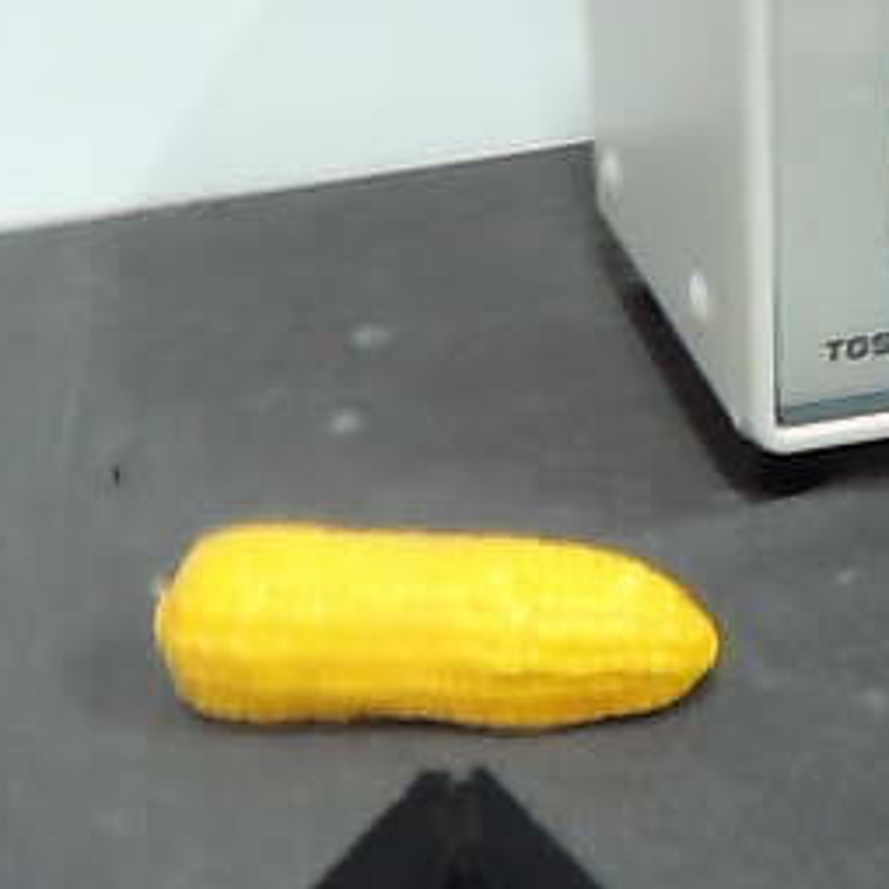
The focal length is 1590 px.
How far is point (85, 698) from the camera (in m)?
0.411
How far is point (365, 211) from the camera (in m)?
0.717
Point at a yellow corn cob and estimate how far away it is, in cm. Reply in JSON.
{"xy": [281, 621], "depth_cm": 37.3}
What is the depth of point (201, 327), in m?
0.622
